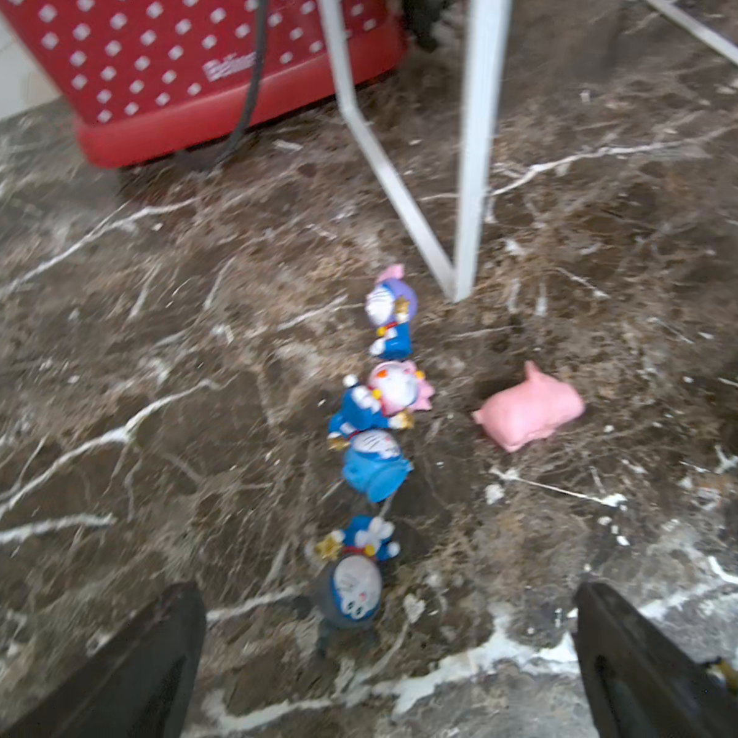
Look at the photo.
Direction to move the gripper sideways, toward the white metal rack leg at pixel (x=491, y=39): right.
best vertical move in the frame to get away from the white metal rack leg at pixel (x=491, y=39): down
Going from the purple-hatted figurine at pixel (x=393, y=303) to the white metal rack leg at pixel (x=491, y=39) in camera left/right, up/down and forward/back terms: 3 cm to the right, 7 cm up and 9 cm back.
